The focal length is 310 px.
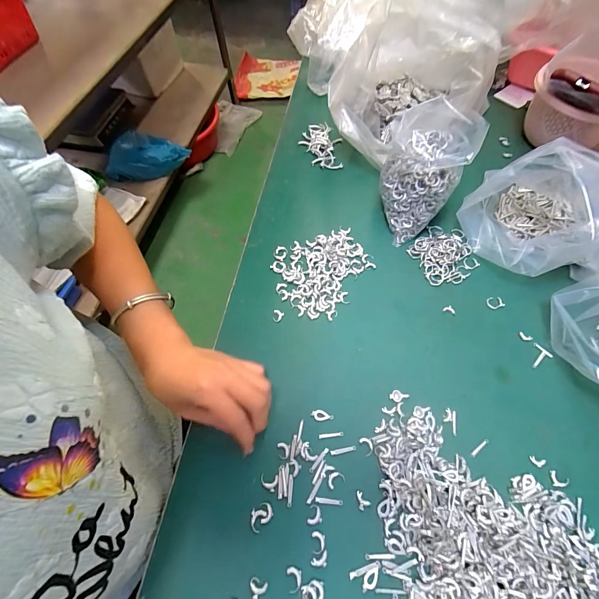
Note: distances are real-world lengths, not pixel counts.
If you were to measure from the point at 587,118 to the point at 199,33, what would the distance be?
7.341 feet

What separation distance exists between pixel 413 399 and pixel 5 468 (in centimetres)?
29.9

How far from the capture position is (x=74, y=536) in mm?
186

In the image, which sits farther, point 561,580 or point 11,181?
point 561,580

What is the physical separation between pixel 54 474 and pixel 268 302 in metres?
0.235

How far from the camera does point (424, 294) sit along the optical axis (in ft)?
1.212

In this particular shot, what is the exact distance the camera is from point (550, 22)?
0.473 metres

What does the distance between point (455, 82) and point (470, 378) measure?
36.5 cm

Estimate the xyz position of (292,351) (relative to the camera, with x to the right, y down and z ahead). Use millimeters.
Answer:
(-6, 55, 342)

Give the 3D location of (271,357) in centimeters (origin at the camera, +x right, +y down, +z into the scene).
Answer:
(-2.8, 6.1, 34.0)

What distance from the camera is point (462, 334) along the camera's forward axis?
1.146 ft

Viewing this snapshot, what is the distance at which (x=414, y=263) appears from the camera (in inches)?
15.31

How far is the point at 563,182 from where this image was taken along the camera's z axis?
1.339 ft

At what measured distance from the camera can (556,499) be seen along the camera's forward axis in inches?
10.82

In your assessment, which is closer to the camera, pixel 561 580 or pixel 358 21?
pixel 561 580

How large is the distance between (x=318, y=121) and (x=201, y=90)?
1.214m

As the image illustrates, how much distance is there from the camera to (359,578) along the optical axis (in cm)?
25.7

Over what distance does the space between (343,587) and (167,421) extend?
0.240 meters

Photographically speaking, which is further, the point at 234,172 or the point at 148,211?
the point at 234,172

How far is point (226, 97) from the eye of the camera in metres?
1.696

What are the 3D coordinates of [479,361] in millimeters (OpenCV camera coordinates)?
(199, 67, 336)

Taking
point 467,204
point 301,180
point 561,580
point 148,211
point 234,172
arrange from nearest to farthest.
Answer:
1. point 561,580
2. point 467,204
3. point 301,180
4. point 148,211
5. point 234,172

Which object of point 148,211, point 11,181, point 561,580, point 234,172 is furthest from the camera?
point 234,172
